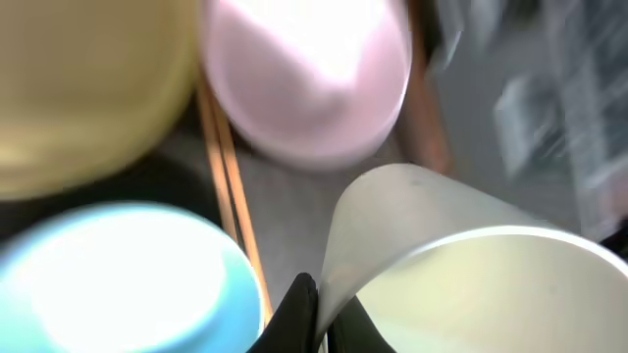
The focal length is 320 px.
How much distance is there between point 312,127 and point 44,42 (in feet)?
0.498

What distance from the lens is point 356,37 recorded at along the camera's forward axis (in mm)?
208

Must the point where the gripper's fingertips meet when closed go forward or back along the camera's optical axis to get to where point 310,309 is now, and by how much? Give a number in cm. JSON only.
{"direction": "back", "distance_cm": 2.4}

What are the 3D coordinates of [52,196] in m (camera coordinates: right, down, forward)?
(-0.141, 0.010, 0.168)

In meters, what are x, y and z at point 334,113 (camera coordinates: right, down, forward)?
(0.012, -0.045, 0.224)

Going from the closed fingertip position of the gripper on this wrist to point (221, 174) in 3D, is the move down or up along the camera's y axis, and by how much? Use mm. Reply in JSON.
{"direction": "up", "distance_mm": 36}

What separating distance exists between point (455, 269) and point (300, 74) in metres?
0.155

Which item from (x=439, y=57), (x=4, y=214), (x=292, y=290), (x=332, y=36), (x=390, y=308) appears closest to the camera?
(x=292, y=290)

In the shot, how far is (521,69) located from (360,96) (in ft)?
0.332

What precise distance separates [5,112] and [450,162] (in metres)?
0.295

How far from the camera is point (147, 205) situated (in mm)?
186

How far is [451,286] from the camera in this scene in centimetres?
11.8

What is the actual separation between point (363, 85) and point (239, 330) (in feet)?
0.568

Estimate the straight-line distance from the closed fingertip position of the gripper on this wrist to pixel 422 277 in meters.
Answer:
0.053

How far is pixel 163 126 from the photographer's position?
0.187m

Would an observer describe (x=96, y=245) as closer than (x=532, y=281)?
No

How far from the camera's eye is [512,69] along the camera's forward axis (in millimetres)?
202

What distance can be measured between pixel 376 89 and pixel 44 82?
186 millimetres

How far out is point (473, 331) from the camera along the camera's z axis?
0.107 m

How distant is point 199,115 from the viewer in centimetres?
19.5

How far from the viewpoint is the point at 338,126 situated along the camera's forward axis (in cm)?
21.5

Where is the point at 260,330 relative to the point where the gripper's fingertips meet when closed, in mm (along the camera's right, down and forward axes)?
(-29, 49, 74)

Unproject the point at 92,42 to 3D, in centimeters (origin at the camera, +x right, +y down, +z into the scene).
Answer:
(-12.1, -7.3, 17.1)

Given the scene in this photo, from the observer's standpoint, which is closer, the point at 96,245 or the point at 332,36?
the point at 96,245

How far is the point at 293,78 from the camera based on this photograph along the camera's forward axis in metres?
0.213

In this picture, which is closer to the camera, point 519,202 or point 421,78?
point 519,202

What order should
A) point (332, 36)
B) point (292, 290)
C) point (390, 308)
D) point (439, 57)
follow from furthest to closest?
point (439, 57), point (332, 36), point (390, 308), point (292, 290)
